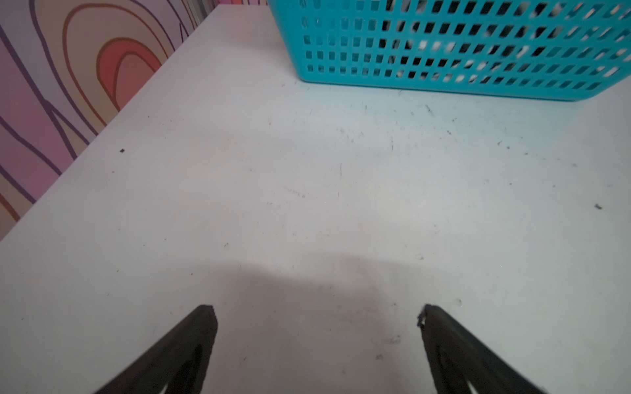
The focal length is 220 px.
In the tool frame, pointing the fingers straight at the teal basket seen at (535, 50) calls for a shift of 17.3 centimeters right and 10.5 centimeters up.
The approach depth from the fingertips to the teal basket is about 13.9 centimeters.
